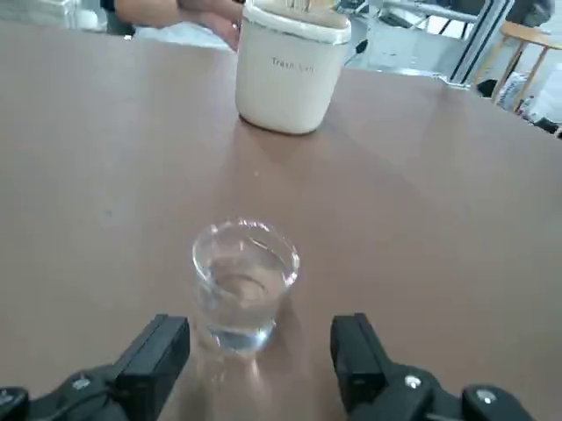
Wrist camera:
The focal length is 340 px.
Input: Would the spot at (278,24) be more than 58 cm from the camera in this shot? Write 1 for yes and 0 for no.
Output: 0
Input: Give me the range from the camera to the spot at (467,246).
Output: around 34.8 cm
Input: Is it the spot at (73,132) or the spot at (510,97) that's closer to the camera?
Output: the spot at (73,132)
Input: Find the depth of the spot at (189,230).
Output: around 28.9 cm
